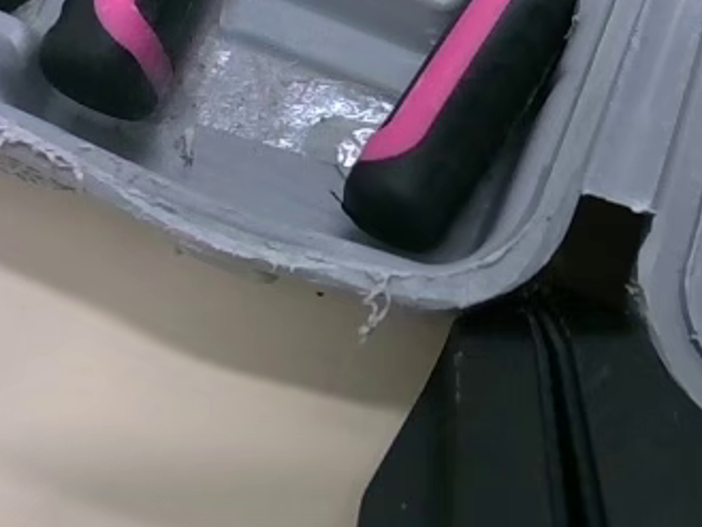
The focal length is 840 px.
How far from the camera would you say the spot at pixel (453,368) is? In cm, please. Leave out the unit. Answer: 7.3
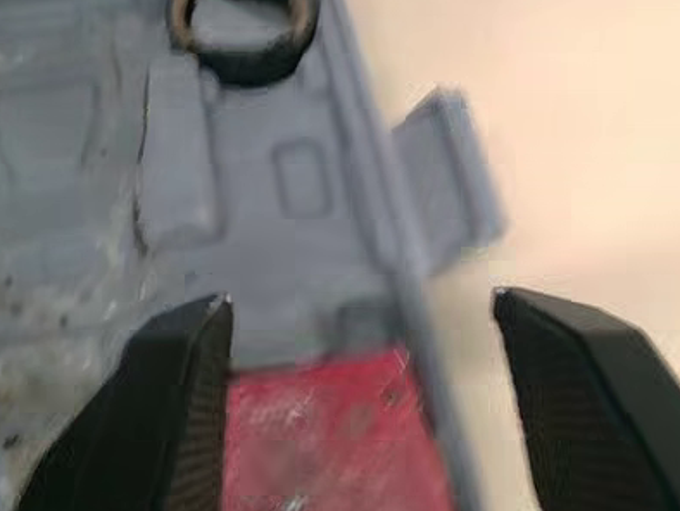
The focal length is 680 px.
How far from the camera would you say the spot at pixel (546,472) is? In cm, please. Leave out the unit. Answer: 8.7
